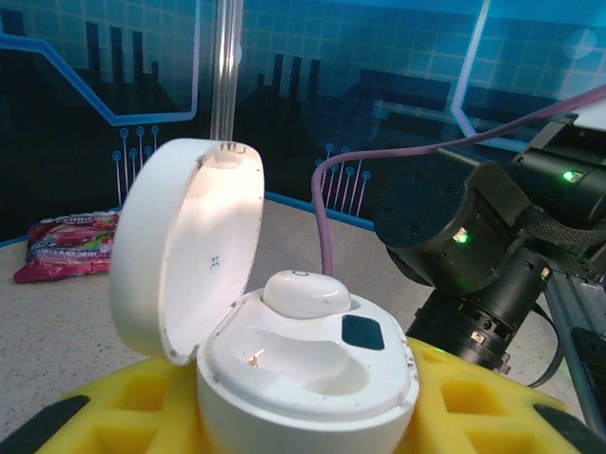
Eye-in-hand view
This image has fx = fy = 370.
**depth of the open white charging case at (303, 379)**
That's 6.0 cm.

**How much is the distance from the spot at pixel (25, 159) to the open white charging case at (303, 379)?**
Straight line: 62.4 cm.

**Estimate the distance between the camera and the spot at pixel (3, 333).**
Close to 35.5 cm.

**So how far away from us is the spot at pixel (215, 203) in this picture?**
I'd say 8.1 cm.

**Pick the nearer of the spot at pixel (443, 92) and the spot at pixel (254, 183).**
Looks like the spot at pixel (254, 183).

